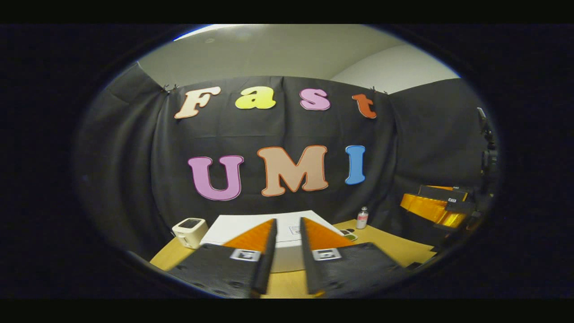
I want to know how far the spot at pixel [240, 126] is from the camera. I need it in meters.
It's about 0.614 m away.
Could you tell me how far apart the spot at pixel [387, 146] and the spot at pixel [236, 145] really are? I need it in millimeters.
Somewhere around 805 mm.
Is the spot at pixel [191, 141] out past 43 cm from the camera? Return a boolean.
true
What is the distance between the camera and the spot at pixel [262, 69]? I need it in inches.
Somewhere near 45.7 in.
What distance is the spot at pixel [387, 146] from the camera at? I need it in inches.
26.0 in from the camera.
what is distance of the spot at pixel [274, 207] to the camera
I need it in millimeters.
The camera is 674 mm from the spot at pixel [274, 207].
